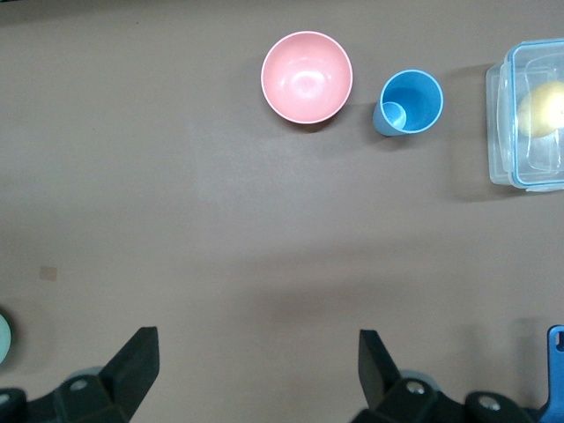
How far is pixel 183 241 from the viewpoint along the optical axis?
22.64 inches

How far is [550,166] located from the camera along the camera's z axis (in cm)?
51.3

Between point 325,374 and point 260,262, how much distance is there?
22.3 cm

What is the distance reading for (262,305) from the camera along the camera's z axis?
0.576m

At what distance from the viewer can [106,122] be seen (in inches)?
22.41

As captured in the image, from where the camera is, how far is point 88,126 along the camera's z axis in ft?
1.871

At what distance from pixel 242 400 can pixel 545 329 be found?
52.6 centimetres

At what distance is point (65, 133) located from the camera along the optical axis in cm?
57.2

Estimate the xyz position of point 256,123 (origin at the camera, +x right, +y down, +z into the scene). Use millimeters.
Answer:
(-47, -147, 562)

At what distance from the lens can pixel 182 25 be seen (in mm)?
558

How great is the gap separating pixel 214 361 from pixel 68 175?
404 mm

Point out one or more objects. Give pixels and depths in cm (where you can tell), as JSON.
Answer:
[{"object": "clear lidded box", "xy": [528, 114]}, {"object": "pink bowl", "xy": [307, 77], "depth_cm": 54.7}, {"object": "blue cup", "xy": [411, 103], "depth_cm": 52.6}]

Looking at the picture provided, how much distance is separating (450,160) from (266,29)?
37.0cm

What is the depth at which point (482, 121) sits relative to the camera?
0.552m

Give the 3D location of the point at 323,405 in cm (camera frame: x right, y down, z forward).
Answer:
(6.8, 33.2, 58.2)
